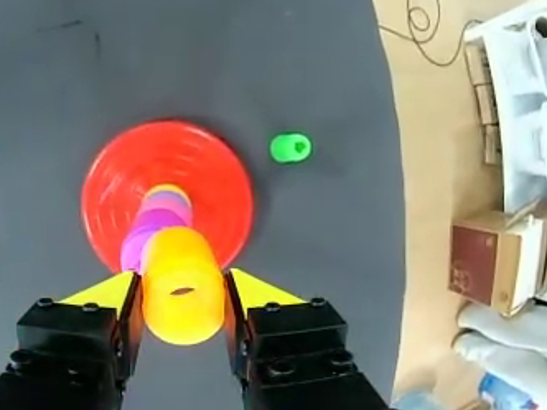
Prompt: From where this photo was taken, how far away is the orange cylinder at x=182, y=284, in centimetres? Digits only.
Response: 10.6

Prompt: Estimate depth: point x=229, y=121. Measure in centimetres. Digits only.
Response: 34.8

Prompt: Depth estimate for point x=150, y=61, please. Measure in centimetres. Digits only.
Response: 31.7

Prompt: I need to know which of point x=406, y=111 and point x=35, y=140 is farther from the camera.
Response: point x=406, y=111

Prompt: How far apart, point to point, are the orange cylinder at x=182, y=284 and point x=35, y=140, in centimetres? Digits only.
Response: 30.1

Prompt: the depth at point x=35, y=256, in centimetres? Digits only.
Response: 31.1

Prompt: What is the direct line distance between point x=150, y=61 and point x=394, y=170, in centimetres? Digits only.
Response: 30.3

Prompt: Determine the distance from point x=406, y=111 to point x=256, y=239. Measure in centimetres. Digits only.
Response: 106.8

